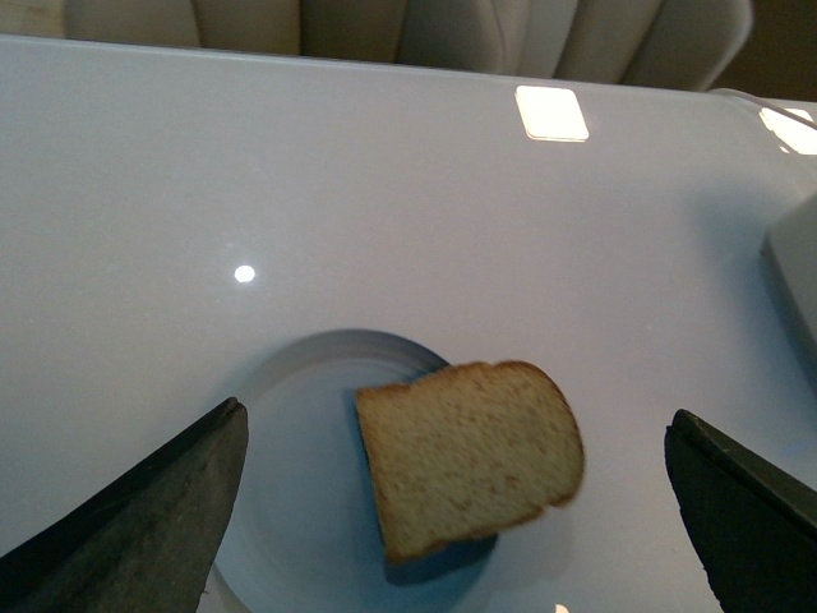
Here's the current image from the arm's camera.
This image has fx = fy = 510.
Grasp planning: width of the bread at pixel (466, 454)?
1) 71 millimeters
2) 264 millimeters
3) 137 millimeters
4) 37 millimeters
3

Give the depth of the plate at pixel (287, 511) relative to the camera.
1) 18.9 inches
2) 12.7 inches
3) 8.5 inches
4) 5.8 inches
2

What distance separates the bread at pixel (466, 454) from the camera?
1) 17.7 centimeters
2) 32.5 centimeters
2

